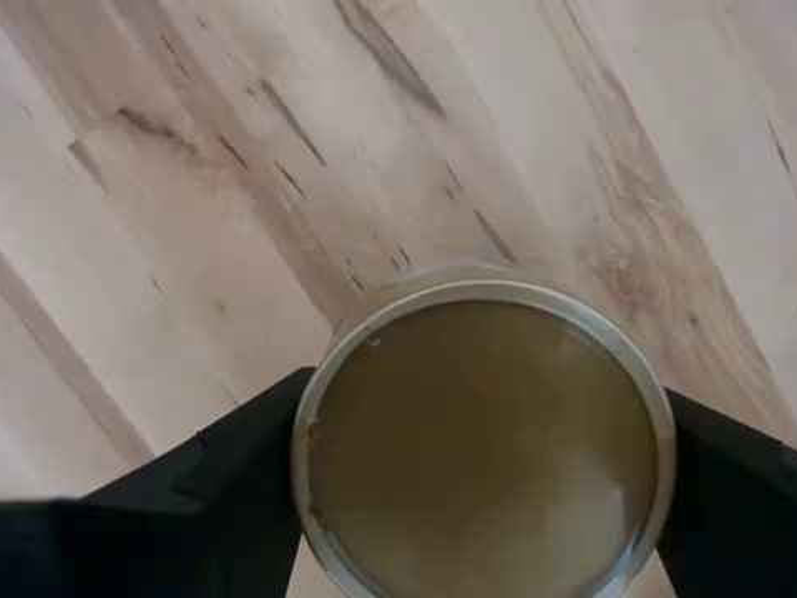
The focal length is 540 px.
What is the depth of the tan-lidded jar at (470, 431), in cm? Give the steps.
Real size: about 5.9 cm
Edge pixels: (293, 431), (674, 431)
Size in the image = 674 - 293 = 381 px
Depth = focal length * real size / size in the image = 540 * 5.9 / 381 = 8.4 cm
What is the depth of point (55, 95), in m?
0.189
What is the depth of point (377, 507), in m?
0.085
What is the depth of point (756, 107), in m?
0.189
